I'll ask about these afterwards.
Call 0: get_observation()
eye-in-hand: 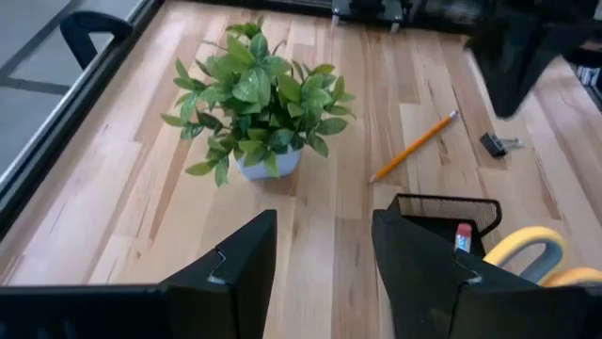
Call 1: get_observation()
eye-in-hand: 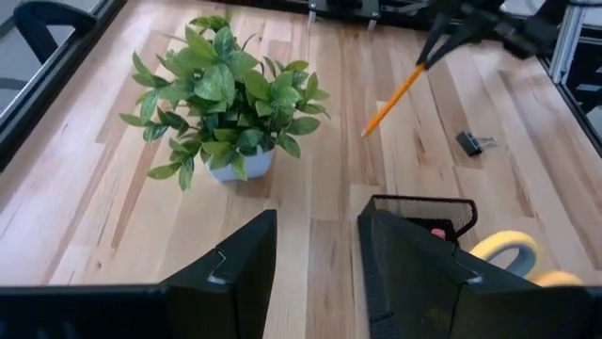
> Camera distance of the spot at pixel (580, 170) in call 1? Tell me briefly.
Roughly 40.3 cm.
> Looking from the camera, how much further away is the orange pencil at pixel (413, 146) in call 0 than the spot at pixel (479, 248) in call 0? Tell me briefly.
7.2 cm, approximately.
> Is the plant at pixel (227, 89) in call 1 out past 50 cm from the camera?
No.
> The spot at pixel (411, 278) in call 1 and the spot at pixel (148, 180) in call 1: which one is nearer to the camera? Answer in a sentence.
That would be the spot at pixel (411, 278) in call 1.
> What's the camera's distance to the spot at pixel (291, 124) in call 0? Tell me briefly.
27.2 cm or so.
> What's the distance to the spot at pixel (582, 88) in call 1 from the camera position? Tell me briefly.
Depth: 62.7 cm.
